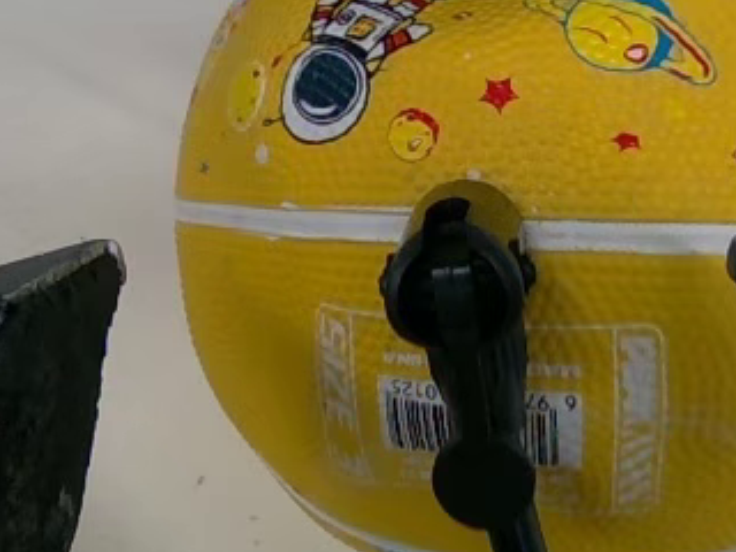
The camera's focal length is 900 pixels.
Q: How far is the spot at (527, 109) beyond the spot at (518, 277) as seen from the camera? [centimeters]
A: 2.9 cm
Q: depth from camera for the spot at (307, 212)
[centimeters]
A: 14.8 cm
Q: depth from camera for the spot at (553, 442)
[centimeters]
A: 13.9 cm
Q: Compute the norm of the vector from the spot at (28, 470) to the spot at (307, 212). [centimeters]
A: 8.0 cm
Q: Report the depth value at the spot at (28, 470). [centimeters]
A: 7.6 cm
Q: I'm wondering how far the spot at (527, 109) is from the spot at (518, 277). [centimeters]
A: 3.9 cm
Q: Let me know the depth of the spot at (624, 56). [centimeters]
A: 13.7 cm
